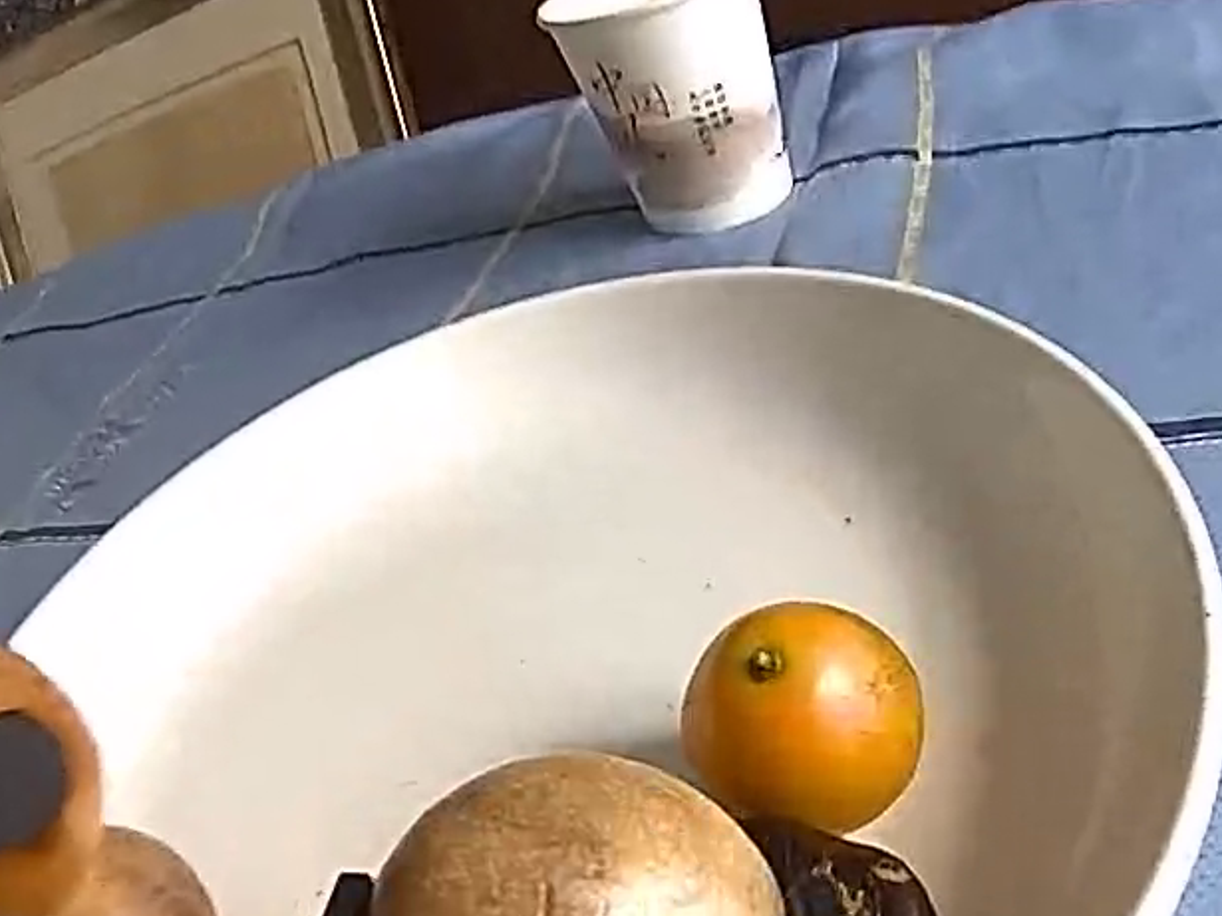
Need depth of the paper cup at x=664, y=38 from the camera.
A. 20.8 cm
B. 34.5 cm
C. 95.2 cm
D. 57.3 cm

B. 34.5 cm

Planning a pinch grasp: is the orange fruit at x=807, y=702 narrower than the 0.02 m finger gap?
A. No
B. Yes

A. No

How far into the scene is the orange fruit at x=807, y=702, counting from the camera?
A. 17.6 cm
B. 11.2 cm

A. 17.6 cm

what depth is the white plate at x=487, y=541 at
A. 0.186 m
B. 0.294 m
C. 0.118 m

B. 0.294 m

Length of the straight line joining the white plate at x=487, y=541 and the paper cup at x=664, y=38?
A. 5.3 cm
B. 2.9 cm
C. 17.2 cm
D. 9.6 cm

C. 17.2 cm

